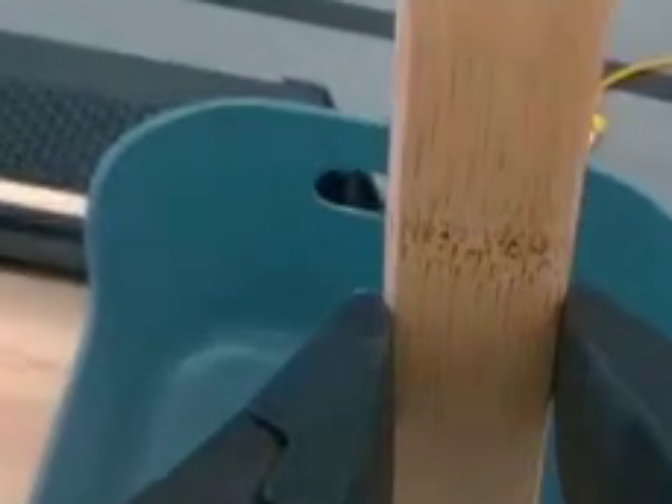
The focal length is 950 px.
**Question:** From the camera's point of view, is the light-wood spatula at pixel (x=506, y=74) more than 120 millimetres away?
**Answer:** No

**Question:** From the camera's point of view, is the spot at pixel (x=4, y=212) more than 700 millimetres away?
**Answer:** No

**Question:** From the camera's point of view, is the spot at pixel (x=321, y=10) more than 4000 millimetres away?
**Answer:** No

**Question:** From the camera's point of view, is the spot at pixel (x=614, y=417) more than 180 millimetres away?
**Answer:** No

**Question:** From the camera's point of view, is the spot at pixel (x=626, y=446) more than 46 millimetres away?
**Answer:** Yes

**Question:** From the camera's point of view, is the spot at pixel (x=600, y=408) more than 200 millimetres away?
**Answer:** No

